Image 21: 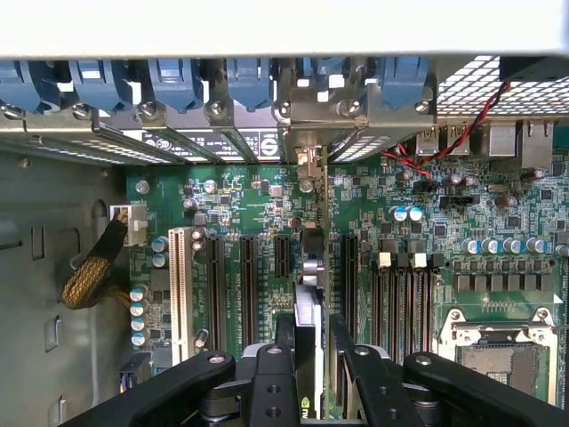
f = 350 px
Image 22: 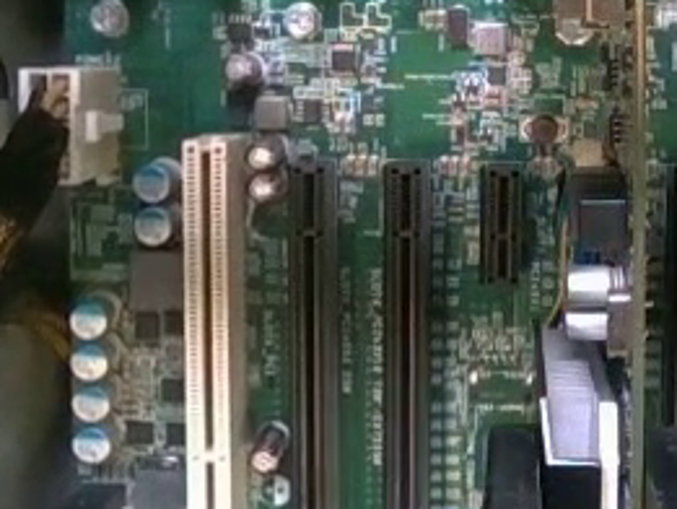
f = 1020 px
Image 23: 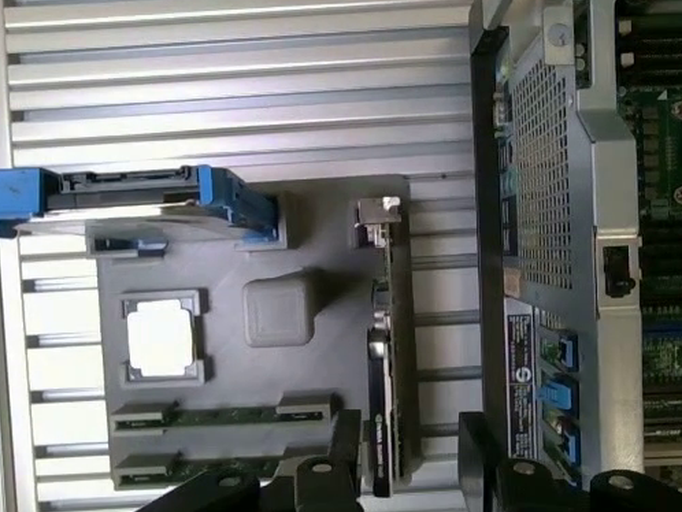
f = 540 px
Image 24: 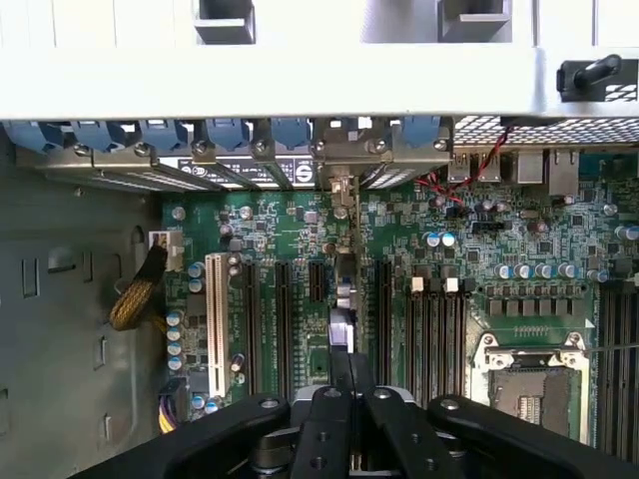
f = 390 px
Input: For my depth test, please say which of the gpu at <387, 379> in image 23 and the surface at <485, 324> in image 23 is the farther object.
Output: The surface at <485, 324> in image 23, I'd say.
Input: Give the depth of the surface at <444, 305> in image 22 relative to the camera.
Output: Depth: 22.7 centimetres.
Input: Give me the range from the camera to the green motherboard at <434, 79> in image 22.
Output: Close to 21.8 centimetres.
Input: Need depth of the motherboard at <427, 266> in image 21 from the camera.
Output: Looks like 20.3 centimetres.
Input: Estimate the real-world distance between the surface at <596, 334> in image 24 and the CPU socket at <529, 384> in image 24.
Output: Looks like 5.4 centimetres.
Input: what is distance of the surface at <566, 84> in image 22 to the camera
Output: It's roughly 21.3 centimetres from the lens.
